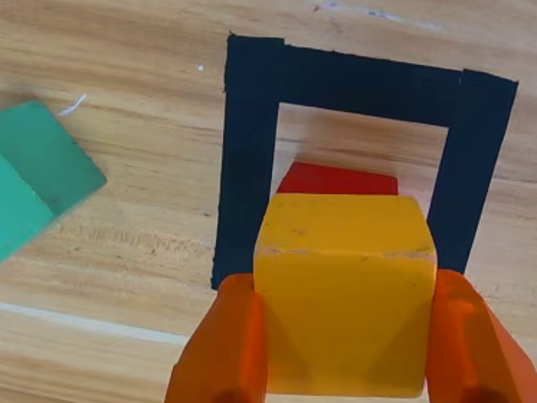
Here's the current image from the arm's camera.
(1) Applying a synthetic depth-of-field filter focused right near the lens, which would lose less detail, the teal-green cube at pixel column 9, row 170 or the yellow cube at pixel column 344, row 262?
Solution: the yellow cube
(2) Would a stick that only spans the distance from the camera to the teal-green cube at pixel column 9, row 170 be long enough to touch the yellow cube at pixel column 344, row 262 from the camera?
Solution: yes
